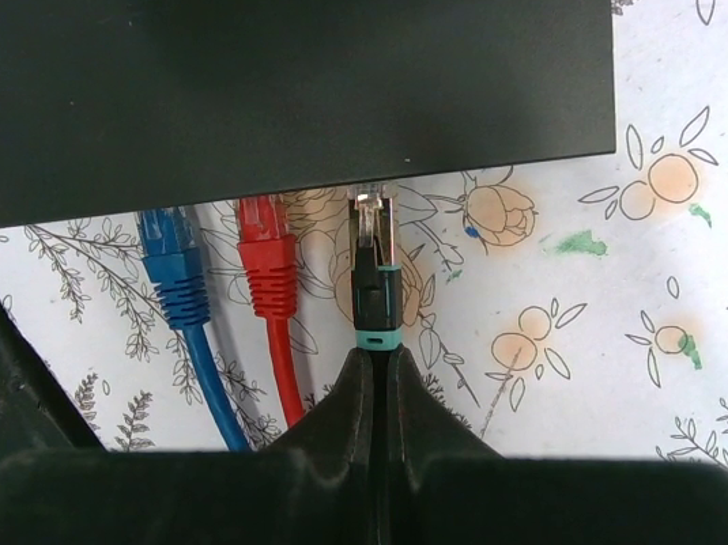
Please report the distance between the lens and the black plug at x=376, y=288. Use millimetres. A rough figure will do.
130 mm
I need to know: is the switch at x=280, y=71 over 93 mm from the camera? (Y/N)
Y
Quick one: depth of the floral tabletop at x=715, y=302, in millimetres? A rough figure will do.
136 mm
